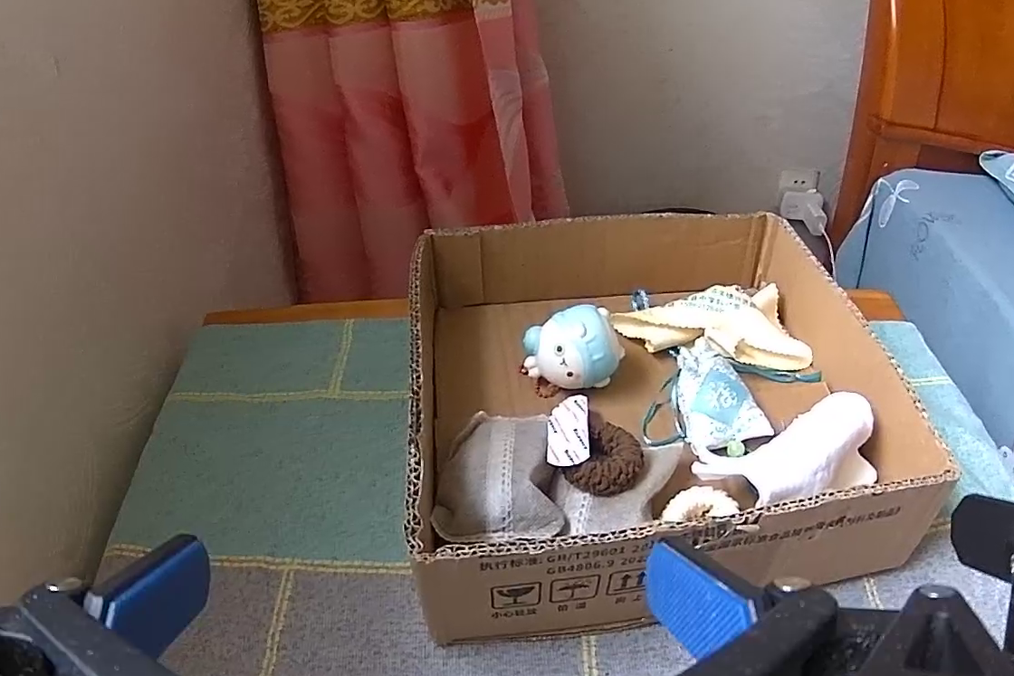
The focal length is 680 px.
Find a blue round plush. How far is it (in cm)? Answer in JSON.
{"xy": [572, 347], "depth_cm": 35.5}
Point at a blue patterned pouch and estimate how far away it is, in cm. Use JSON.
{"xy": [717, 398], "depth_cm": 33.1}
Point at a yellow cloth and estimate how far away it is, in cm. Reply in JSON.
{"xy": [717, 317], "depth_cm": 38.3}
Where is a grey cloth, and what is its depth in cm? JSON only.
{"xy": [493, 481], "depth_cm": 30.1}
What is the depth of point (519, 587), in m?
0.25
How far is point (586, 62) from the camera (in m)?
1.00
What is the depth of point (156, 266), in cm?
45.1
